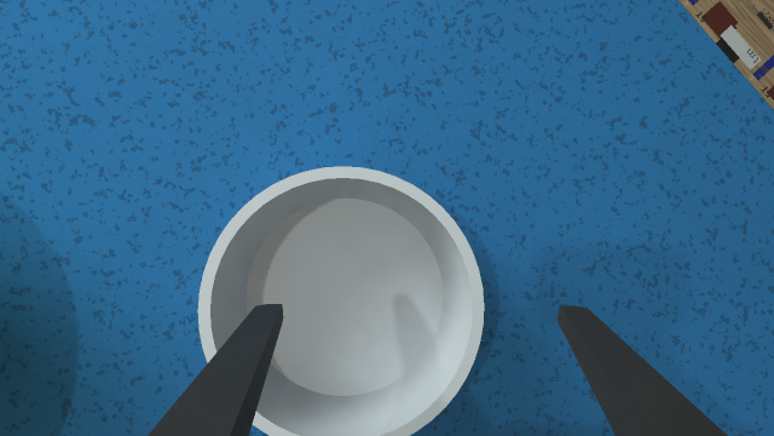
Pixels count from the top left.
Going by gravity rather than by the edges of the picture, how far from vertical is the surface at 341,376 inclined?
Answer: 90 degrees
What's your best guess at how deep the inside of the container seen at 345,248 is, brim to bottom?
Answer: 4.6 cm
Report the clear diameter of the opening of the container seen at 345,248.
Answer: 10.9 cm
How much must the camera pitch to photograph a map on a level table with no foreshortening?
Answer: 5 degrees
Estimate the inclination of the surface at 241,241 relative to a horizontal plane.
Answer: 86 degrees
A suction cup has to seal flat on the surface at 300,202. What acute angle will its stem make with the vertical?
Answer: 81 degrees
